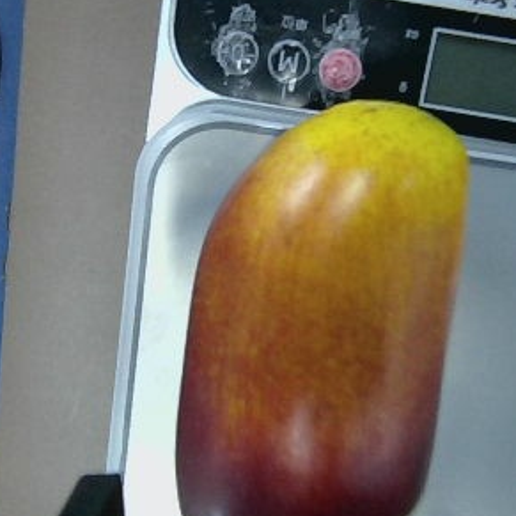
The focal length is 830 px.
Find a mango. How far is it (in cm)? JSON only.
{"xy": [327, 275], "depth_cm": 17.2}
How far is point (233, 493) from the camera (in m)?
0.181
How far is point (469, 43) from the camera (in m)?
0.236
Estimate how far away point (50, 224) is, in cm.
27.6
